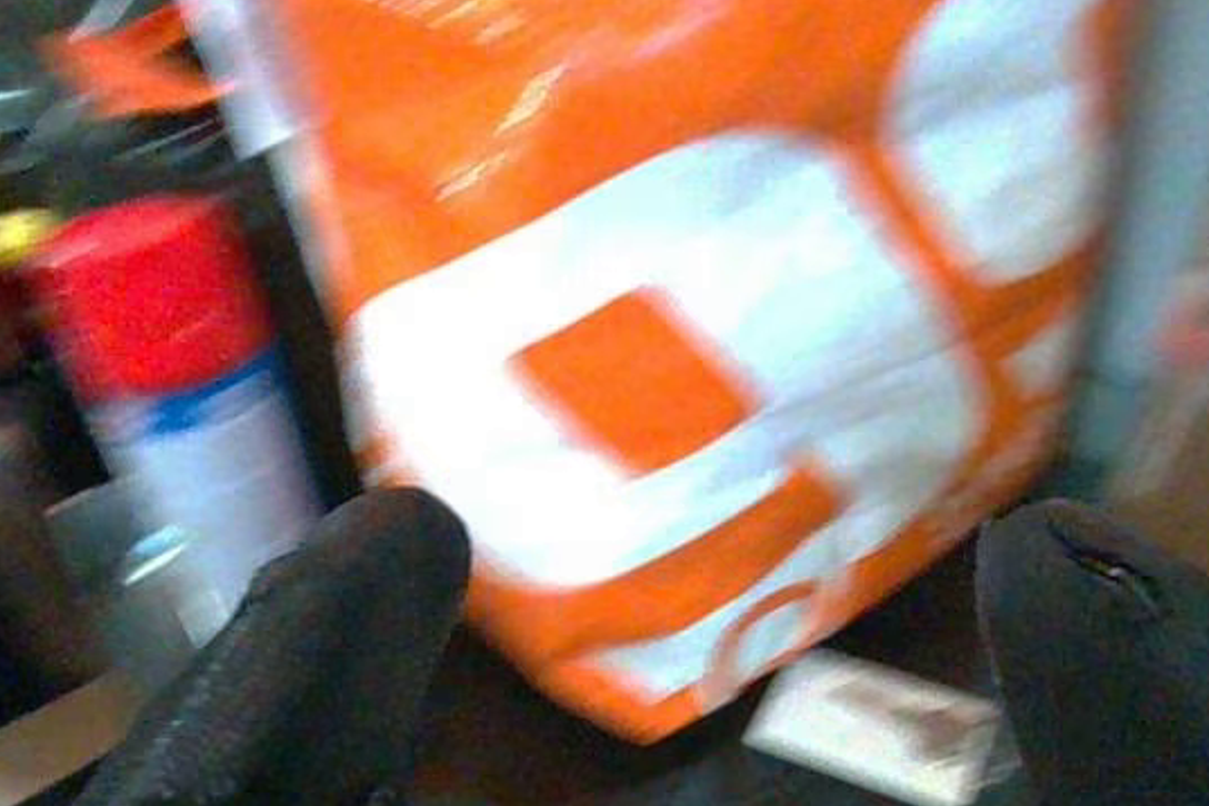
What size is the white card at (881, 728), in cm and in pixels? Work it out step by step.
Real span ≈ 8.4 cm
Edge pixels: (771, 691), (984, 764)
Apparent span = sqrt((984 - 771)^2 + (764 - 691)^2) = 225 px
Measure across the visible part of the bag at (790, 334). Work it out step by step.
Real span ≈ 28.9 cm
Edge pixels: (341, 334), (1072, 334)
Apparent span = 1072 - 341 = 731 px
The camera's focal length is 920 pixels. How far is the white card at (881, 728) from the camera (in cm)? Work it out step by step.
Distance = focal length * real span / apparent span = 920 * 8.4 / 225 = 34.3 cm
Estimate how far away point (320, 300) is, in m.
0.34
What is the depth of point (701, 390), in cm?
28.4
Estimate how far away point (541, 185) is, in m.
0.25
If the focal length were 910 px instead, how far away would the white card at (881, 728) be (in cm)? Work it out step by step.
Distance = focal length * real span / apparent span = 910 * 8.4 / 225 = 34.0 cm
